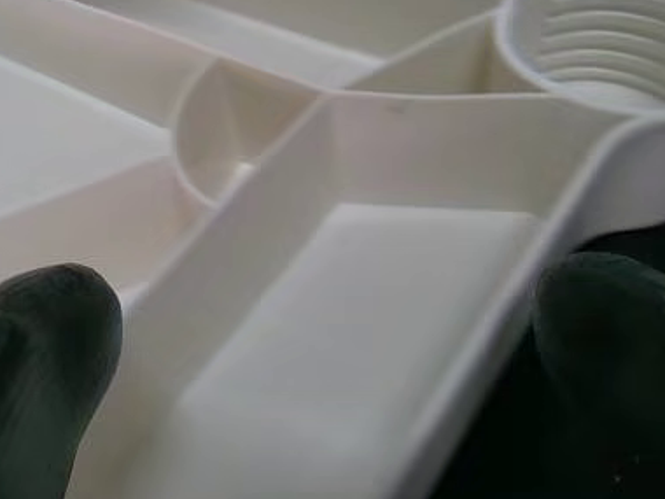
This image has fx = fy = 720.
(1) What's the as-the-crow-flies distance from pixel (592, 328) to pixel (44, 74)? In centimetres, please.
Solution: About 19.6 cm
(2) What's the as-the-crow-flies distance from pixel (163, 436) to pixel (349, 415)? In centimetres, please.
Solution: About 3.7 cm
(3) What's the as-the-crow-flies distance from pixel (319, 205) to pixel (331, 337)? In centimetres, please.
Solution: About 3.4 cm
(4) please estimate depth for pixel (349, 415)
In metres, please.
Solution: About 0.137 m
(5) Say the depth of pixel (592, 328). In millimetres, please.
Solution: About 92 mm
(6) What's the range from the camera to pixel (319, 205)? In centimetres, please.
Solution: About 16.8 cm
